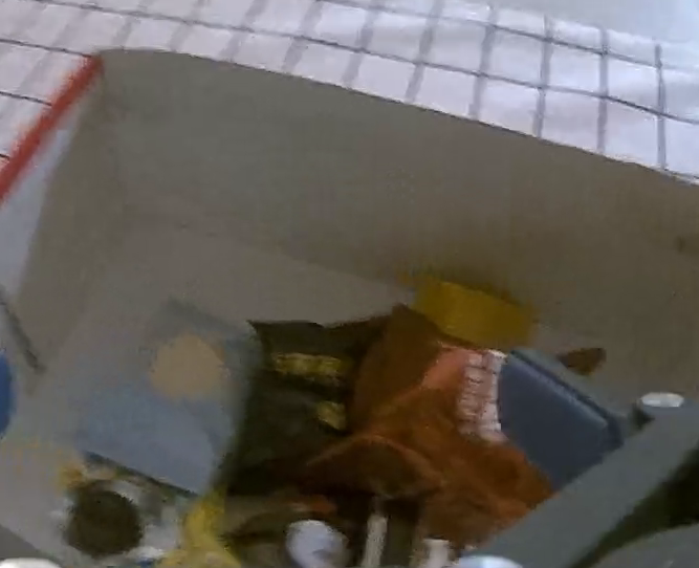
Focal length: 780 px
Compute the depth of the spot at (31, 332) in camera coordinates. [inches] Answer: Depth: 12.0 in.
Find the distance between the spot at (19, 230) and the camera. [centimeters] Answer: The camera is 27.4 cm from the spot at (19, 230).
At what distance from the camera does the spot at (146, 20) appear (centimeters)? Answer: The depth is 47.4 cm.
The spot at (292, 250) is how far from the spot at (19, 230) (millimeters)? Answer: Roughly 129 mm in a straight line.
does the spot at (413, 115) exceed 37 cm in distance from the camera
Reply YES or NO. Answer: NO.
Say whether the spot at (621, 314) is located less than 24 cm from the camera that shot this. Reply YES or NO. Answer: NO.
